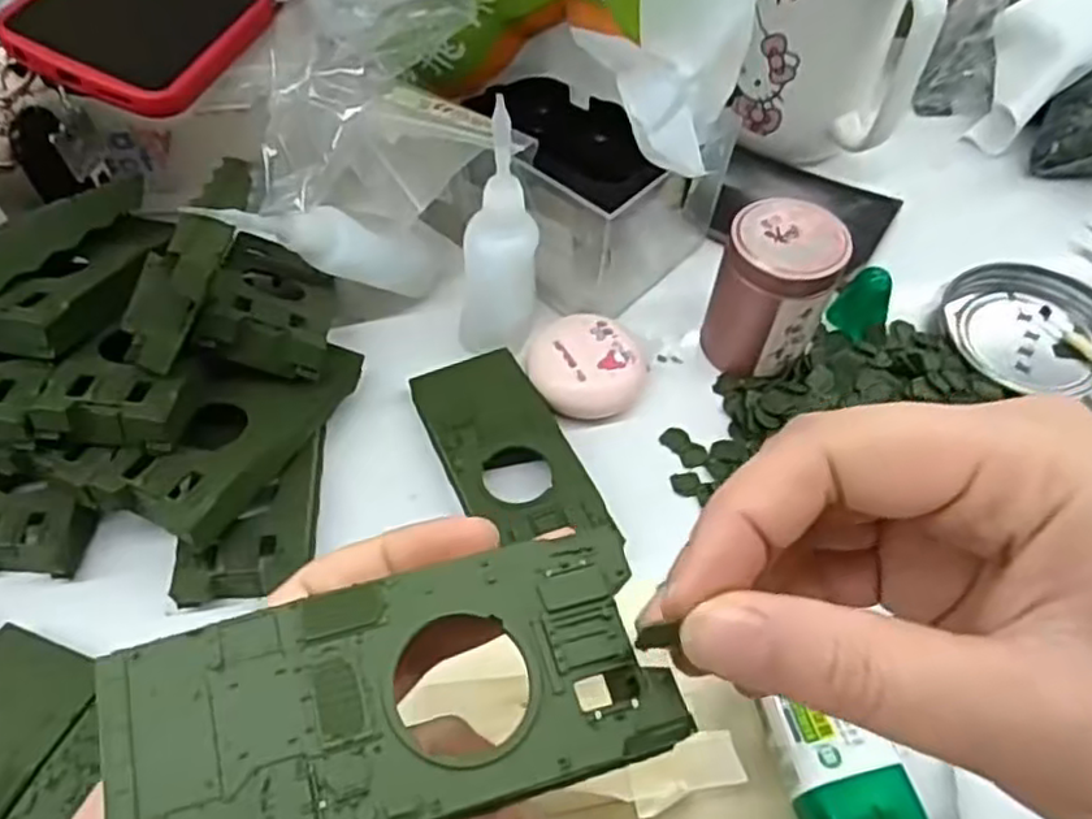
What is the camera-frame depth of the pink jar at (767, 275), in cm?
33.7
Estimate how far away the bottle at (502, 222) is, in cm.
31.9
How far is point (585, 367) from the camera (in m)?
0.336
